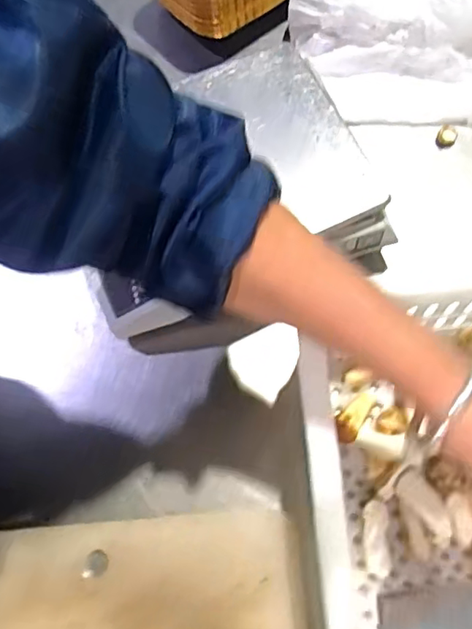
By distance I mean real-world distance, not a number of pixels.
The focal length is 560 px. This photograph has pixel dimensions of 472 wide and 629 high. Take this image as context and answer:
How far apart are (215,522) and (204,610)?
55 millimetres

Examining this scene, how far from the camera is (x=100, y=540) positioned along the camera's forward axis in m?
0.44

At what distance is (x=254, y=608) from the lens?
1.353 ft

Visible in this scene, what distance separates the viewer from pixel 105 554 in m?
0.44

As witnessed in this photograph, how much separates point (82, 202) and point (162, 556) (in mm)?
287

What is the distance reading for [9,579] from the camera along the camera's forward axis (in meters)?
0.44

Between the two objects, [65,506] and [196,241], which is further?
[65,506]

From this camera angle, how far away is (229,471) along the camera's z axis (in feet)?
1.47

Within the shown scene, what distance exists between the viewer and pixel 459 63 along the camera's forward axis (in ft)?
1.76

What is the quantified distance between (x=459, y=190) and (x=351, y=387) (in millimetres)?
224

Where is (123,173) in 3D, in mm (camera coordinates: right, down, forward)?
(-49, -65, 250)

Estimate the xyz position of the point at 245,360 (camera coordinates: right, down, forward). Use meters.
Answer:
(0.010, 0.035, 0.482)

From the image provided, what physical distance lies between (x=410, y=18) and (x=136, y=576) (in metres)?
0.55

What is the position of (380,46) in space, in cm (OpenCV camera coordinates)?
(15.1, -28.1, 54.5)

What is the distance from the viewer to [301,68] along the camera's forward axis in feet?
1.51

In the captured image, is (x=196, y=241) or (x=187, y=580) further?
(x=187, y=580)

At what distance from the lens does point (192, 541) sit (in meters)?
0.43

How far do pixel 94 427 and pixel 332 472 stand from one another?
0.675 ft

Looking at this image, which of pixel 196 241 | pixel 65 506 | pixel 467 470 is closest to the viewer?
pixel 196 241

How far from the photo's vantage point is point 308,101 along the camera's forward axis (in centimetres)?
44.4

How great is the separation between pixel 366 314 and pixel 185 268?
96 millimetres

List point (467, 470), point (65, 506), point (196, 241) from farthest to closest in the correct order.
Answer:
point (65, 506) → point (467, 470) → point (196, 241)
